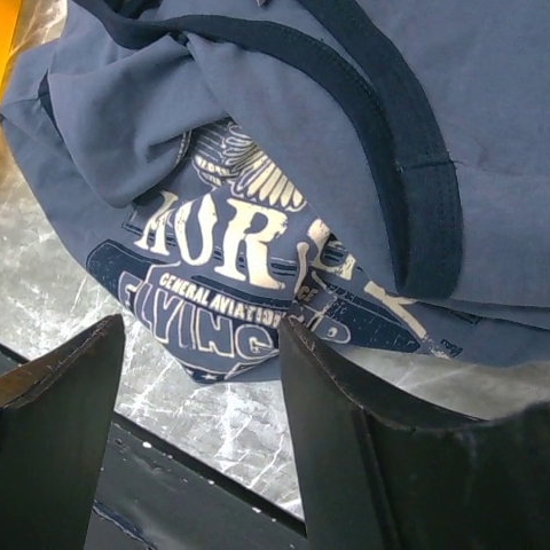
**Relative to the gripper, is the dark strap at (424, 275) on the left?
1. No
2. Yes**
1.

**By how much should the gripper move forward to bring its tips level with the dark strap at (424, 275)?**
0.015 m

